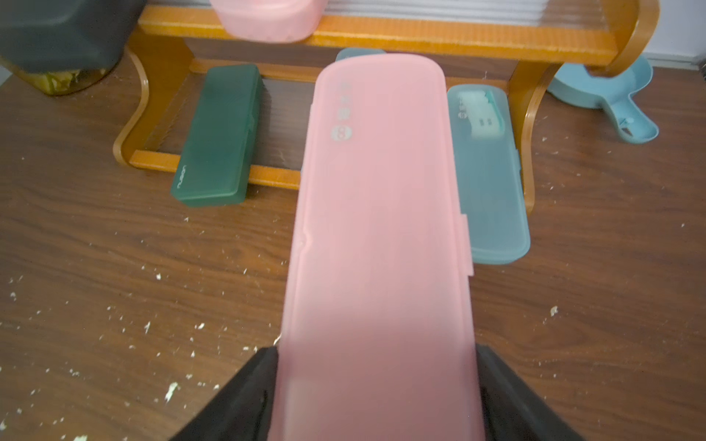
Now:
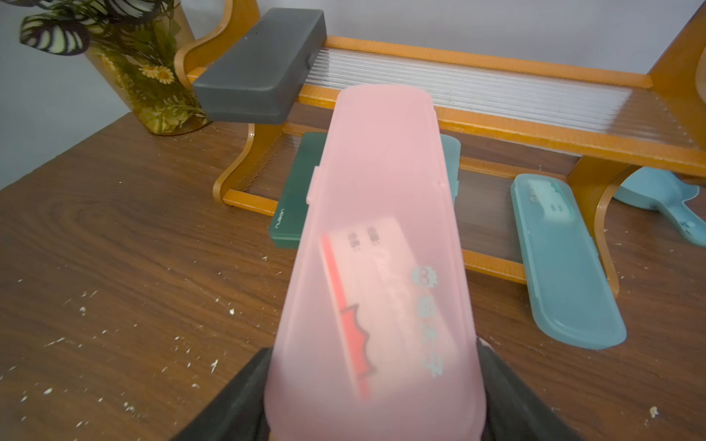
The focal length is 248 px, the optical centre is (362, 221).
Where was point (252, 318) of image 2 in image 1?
[179, 280]
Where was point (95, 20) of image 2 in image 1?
out of view
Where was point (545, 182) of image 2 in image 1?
[478, 92]
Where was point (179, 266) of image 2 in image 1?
[102, 239]
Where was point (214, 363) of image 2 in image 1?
[147, 325]
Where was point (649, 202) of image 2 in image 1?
[594, 100]
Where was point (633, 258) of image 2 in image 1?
[567, 165]
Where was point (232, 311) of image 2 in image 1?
[158, 276]
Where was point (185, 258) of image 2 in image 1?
[106, 231]
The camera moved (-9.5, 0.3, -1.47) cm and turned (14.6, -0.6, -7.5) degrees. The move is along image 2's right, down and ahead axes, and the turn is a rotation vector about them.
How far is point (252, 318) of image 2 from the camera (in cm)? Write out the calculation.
In image 1: (179, 280)
Lens distortion: small
Without the rotation = (179, 280) rotated by (-14.6, 0.6, 7.5) degrees = (157, 324)
Parallax in x = 157 - 252 = -95 px
Pixels from centre = 157 - 362 = -205 px
Depth = (focal length * move right - pixels from centre * move ahead) / parallax = (248 * (-9.5) - (-205) * (-1.47)) / (-95) = (-2356 - 301.35) / (-95) = -2657.35 / (-95) = 28.0 cm
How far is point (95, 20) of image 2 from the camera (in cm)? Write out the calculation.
In image 1: out of view, so can't triangulate
Depth by eye ~ 32.7 cm
